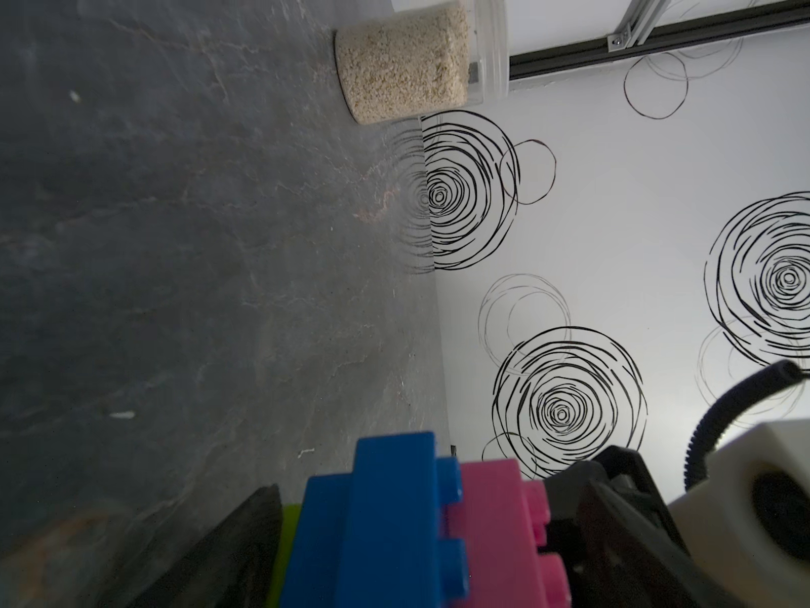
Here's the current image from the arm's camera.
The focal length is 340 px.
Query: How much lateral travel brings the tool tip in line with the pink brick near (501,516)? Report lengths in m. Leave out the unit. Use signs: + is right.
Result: 0.017
